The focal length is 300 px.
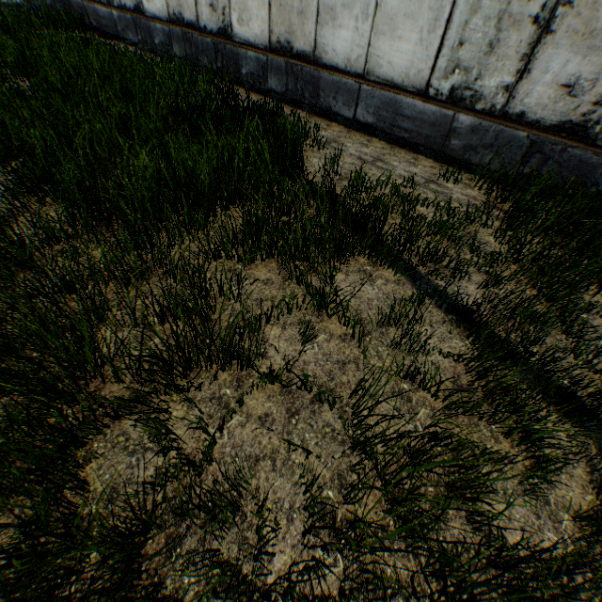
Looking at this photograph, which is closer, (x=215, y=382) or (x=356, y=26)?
(x=215, y=382)

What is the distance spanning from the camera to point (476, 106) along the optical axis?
464 centimetres

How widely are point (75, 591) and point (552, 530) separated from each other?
269cm

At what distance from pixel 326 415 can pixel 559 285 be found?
2790mm

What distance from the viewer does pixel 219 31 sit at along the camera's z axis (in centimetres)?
702

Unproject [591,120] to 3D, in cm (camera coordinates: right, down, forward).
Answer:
(379, -236, 394)

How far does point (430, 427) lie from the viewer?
6.85ft

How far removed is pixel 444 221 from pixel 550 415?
2.32m

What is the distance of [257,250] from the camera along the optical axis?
3.09 m

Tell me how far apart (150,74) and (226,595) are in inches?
340

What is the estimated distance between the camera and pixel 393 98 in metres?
5.31

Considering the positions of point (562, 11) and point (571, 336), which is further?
point (562, 11)

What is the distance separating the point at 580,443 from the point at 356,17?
21.5 ft

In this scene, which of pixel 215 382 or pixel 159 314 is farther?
pixel 159 314

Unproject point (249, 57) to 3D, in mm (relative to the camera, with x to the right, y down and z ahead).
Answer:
(-1162, -5510, 6820)

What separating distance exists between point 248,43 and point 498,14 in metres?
5.02

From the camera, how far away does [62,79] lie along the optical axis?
5809 mm

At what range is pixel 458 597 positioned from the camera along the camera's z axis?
1.44 m

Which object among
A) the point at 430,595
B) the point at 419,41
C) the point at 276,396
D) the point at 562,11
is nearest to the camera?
the point at 430,595

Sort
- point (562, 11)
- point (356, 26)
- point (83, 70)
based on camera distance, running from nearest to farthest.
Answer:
point (562, 11) < point (356, 26) < point (83, 70)

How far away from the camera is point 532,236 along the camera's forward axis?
337 cm

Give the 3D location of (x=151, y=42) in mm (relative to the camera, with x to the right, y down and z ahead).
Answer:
(-4330, -7499, 8742)

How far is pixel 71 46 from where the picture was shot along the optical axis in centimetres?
777
